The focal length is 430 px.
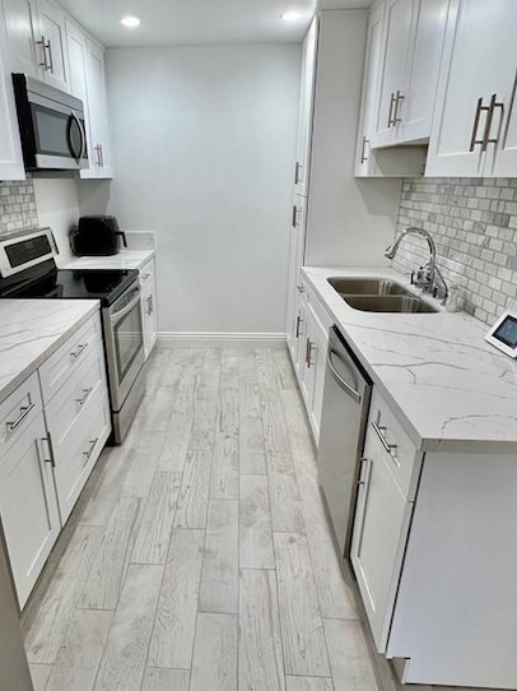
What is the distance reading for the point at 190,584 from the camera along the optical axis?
1.74m

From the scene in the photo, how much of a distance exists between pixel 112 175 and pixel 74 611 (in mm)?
3134

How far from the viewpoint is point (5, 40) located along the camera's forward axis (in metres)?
1.76

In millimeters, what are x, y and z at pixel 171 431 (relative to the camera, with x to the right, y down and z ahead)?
(-571, 541, 2732)

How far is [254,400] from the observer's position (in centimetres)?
314

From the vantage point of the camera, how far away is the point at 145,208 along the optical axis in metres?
3.62

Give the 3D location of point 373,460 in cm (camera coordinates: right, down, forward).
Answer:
(36, 37, 148)

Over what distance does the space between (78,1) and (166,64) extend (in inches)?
42.6

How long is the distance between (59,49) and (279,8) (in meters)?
1.31

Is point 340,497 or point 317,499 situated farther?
point 317,499

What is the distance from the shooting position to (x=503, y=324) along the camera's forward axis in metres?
1.67

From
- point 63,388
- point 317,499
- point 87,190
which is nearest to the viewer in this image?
point 63,388

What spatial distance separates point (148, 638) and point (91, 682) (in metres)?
0.22

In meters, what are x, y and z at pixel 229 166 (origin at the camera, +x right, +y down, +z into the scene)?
(-0.26, -1.49, 3.56)

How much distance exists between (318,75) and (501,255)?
1.65 meters

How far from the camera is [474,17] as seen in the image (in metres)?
1.48

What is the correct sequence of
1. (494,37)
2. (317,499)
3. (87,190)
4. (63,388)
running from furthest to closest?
1. (87,190)
2. (317,499)
3. (63,388)
4. (494,37)

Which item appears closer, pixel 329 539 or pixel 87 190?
pixel 329 539

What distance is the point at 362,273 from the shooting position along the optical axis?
2.79m

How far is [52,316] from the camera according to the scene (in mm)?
1897

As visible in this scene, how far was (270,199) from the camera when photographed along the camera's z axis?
366 cm

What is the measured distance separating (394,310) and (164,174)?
2257 millimetres
